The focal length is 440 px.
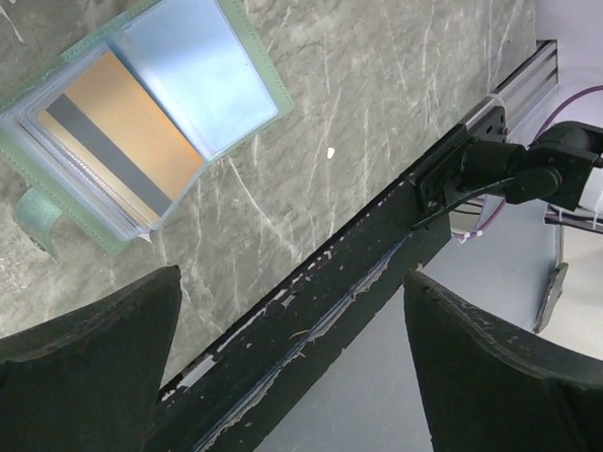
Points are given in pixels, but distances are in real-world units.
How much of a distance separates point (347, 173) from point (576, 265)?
898 mm

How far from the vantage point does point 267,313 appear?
0.377m

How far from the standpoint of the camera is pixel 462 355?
3.63 inches

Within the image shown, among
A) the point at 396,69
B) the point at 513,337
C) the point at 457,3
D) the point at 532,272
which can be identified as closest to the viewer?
the point at 513,337

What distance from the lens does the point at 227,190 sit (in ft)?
1.064

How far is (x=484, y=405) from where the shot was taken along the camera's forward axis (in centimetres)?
8.1

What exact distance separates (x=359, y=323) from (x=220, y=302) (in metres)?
0.180

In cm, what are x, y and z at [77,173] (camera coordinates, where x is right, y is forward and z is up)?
(-12.1, 23.6, 2.8)

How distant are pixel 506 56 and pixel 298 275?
1.354 feet

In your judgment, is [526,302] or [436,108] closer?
[436,108]

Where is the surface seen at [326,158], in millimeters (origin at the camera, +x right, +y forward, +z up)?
(22, 385, 59)

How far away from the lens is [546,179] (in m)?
0.432

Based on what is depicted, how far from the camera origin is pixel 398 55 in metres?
0.418

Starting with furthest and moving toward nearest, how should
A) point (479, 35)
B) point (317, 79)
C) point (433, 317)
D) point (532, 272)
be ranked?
point (532, 272), point (479, 35), point (317, 79), point (433, 317)

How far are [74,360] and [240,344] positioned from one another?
29.2 centimetres

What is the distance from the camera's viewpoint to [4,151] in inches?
8.84

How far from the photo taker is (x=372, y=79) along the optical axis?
0.401 m

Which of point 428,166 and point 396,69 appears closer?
point 396,69

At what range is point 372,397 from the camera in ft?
1.705

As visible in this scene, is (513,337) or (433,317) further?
(433,317)

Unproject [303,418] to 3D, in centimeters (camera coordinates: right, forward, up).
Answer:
(0.2, 44.0, -19.4)

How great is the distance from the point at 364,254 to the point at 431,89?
0.192 m

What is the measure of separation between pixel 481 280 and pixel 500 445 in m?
0.635
